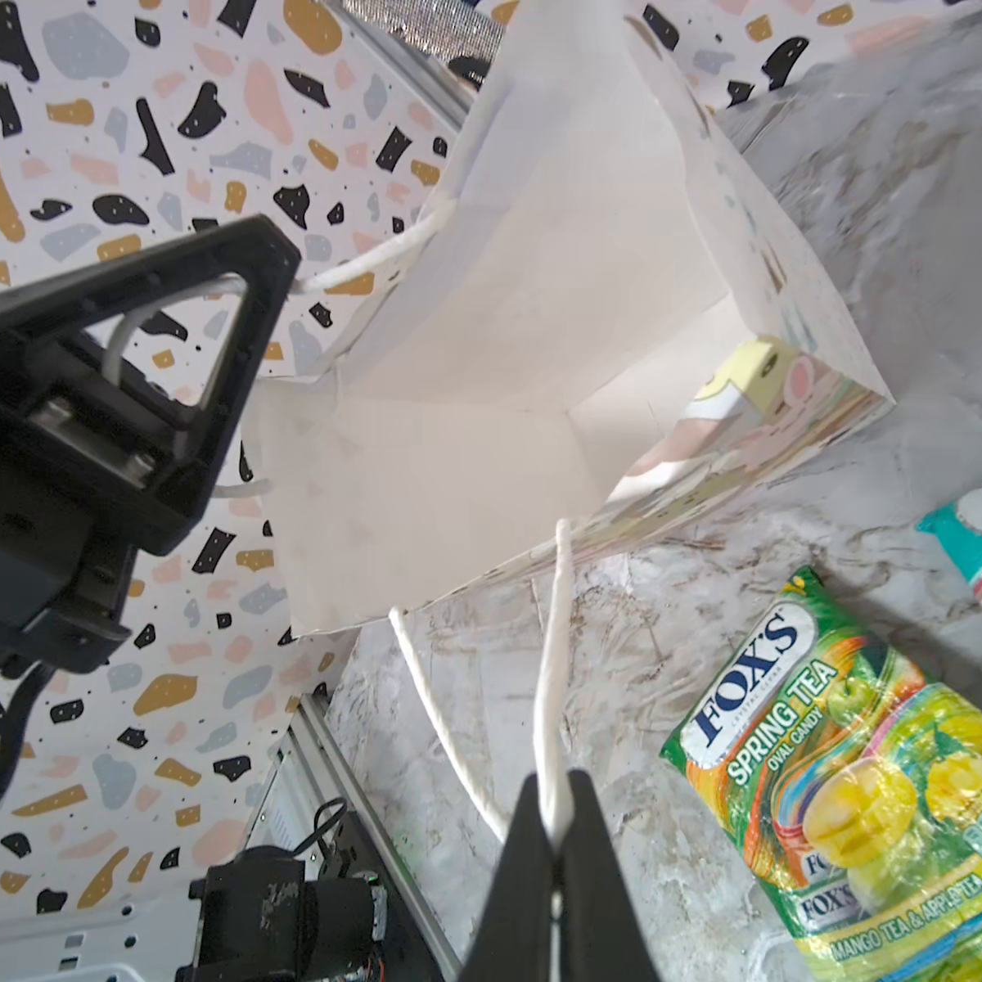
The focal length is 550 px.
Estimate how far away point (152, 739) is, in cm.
63.2
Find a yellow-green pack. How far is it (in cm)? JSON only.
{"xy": [898, 820], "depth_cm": 23.7}
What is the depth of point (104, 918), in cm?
35.6
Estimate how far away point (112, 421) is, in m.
0.143
